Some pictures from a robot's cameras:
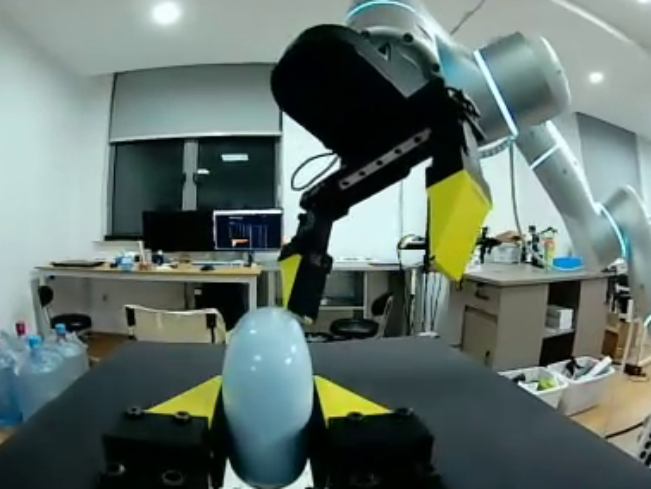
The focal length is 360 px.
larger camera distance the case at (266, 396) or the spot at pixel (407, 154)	the spot at pixel (407, 154)
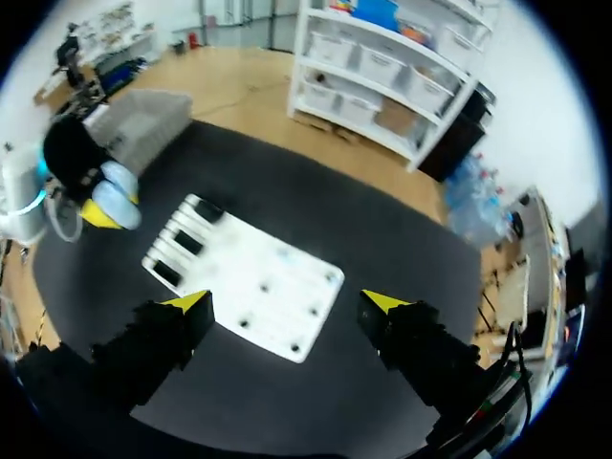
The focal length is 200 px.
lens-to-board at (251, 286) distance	0.3 metres
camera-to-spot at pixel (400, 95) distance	1.0 metres
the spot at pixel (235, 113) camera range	1.6 metres
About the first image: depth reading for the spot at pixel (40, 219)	2.1 metres
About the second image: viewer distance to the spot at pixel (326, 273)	0.3 metres
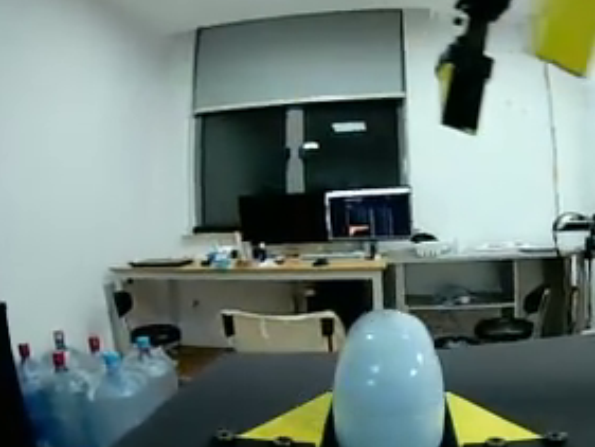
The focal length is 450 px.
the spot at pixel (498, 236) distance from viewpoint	2.7 metres
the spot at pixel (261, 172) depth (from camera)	3.2 metres
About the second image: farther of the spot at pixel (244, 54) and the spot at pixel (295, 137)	the spot at pixel (244, 54)
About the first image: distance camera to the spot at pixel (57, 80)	2.1 metres
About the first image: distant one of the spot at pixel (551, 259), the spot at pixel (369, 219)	the spot at pixel (369, 219)
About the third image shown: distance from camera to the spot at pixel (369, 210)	2.7 metres
